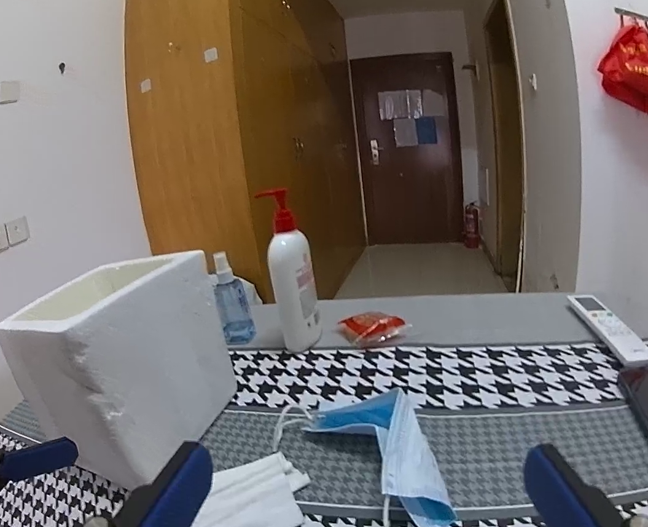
Judging by depth only, is the surface at (517,331) nearer to the viewer than the surface at (324,223)? Answer yes or no.
yes
Where along the depth axis is the surface at (554,267), counting from the camera (centimetres)?
143.1 centimetres
What margin of depth does the surface at (366,184) have over the surface at (387,428) (centimetres)?
367.0 centimetres
